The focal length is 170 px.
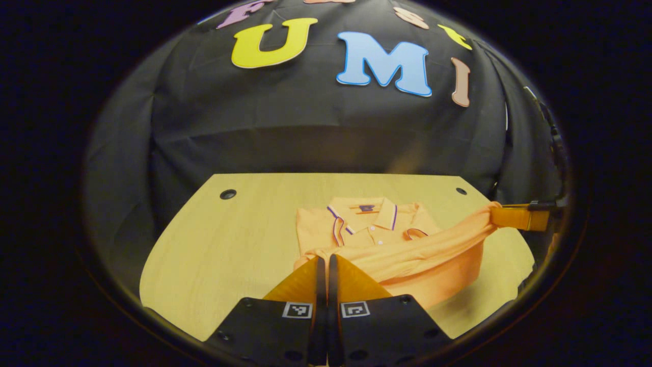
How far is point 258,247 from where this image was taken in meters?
0.294

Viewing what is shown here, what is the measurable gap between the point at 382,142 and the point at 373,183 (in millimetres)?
176

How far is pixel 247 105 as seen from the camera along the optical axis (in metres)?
0.447

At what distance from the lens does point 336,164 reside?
583 millimetres

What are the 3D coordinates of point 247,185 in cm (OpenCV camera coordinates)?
(-26.8, -0.4, 50.7)

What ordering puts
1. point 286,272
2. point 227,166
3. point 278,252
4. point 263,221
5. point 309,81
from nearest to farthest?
point 286,272 → point 278,252 → point 263,221 → point 309,81 → point 227,166

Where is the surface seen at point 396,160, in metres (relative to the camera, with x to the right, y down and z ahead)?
(0.275, -0.118, 0.593)

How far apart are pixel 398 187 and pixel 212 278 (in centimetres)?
60.4

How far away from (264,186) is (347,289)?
486 mm

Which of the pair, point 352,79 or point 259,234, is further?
point 352,79

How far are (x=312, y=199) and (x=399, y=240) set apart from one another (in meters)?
0.261

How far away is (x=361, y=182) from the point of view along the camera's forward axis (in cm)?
55.1

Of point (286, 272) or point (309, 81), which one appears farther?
point (309, 81)

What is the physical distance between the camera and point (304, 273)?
0.330 feet

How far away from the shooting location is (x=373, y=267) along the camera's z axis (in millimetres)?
146

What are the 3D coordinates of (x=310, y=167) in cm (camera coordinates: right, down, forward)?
(-5.7, -7.9, 58.4)

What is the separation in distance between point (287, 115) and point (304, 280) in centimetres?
52.5

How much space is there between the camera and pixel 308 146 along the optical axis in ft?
1.773

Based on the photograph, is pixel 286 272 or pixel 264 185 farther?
pixel 264 185

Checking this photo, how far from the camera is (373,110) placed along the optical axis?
1.597 feet

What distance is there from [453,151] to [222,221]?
930 millimetres

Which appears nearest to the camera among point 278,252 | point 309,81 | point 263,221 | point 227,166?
point 278,252

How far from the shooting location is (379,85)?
43.8 centimetres
